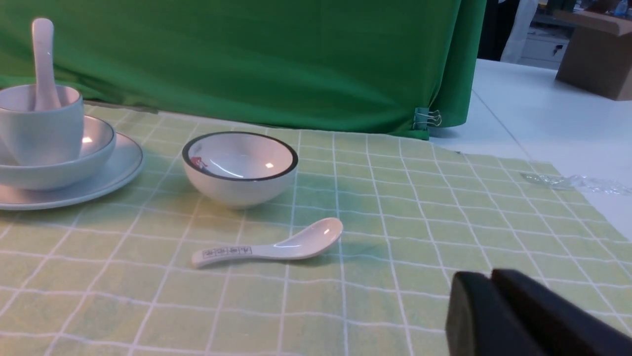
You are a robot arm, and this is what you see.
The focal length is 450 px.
Query: To look directly at the handle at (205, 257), should a person sharing the camera's viewpoint turn right or left?
Result: left
Query: Going straight to the handle from the cup, does the wrist move toward the image's right or left side?
Result: right
Query: If the hand sits mid-frame, which side of it, left or right, has more room to spare because of the cup?
Result: right
